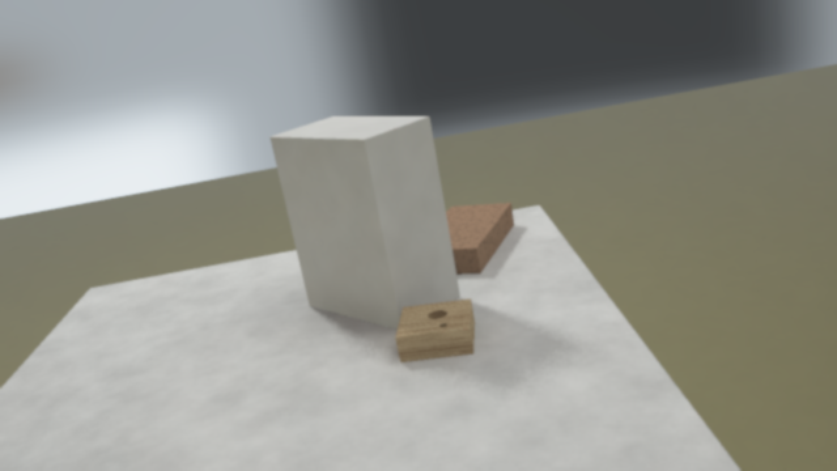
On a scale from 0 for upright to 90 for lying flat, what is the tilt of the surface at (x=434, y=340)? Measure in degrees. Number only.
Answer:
0
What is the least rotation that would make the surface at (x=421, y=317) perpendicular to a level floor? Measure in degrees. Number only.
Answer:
89
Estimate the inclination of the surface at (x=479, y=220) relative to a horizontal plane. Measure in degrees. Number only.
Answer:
0
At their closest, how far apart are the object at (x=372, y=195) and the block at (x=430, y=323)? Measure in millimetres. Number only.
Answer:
5
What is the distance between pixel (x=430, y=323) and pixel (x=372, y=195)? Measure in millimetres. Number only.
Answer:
133
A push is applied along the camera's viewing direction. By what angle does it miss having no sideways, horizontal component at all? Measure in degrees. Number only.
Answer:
72
